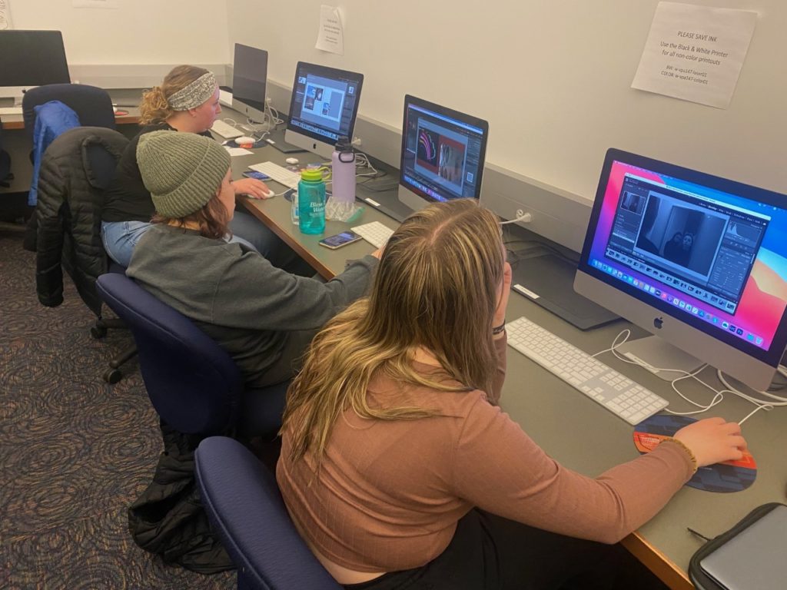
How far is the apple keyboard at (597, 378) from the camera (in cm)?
126.2
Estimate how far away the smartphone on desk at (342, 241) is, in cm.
184.4
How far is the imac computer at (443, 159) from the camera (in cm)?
186.2
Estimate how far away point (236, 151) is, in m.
2.765
